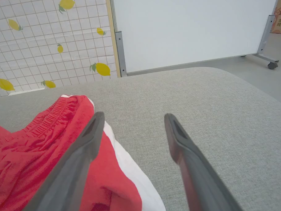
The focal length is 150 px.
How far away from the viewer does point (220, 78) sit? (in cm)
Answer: 40.2 cm.
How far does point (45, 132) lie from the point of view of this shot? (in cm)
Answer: 21.7 cm.
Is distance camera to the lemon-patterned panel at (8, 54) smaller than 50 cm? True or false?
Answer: False.
